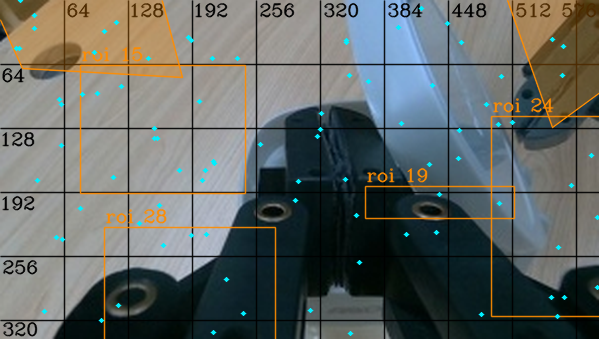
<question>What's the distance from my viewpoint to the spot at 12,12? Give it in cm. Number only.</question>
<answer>145.1</answer>
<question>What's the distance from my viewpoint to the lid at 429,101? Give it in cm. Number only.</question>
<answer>8.9</answer>
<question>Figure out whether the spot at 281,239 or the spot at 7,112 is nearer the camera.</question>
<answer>spot at 281,239</answer>
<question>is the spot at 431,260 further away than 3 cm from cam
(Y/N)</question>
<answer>Y</answer>
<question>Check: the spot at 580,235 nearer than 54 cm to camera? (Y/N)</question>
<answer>Y</answer>
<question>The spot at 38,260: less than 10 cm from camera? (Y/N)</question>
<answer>N</answer>
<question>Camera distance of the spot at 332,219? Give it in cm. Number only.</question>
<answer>8.6</answer>
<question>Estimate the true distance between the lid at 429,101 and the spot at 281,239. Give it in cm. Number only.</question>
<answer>4.3</answer>
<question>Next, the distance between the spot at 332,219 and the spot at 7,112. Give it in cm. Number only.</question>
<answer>37.6</answer>
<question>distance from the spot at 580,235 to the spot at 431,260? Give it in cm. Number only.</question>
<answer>21.7</answer>
